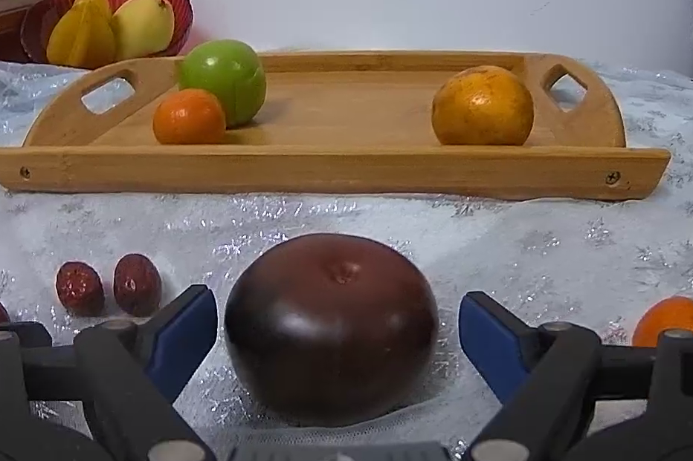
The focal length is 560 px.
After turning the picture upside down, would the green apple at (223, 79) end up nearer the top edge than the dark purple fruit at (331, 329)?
No.
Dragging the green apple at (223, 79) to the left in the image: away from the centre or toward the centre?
Away from the centre.
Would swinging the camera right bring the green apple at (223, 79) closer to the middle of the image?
No.
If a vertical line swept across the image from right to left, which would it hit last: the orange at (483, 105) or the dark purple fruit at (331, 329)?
The dark purple fruit.
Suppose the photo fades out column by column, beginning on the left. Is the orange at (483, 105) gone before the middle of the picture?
No.
